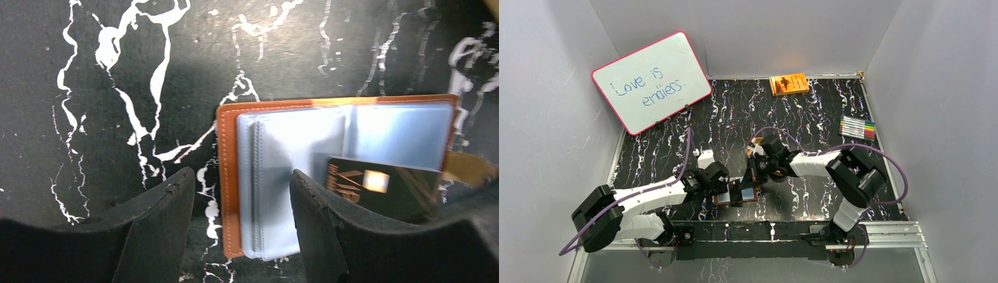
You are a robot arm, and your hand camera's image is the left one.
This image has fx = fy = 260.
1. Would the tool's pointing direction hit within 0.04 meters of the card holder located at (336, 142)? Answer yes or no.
No.
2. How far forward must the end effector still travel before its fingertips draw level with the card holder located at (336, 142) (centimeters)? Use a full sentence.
The forward offset of the card holder located at (336, 142) from the gripper's fingertips along the gripper's axis is 1.6 centimeters.
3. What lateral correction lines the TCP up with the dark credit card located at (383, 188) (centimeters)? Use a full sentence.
Relative to the jaws, the side-to-side position of the dark credit card located at (383, 188) is 7.4 centimeters to the right.
